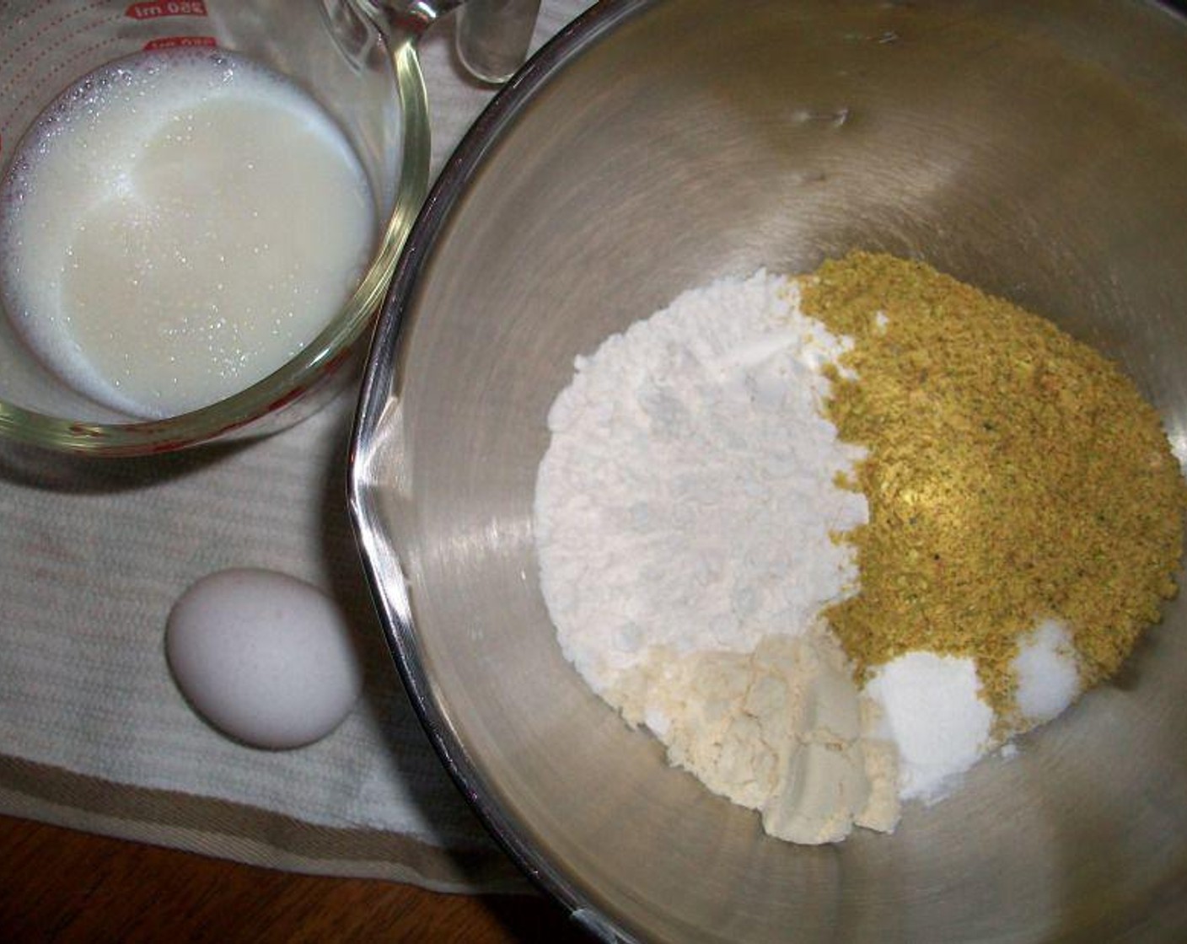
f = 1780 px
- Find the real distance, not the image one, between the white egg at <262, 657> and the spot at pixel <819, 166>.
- 7.9 inches
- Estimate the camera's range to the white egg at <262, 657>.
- It's 18.0 inches away.
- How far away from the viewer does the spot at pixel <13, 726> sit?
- Close to 19.2 inches.
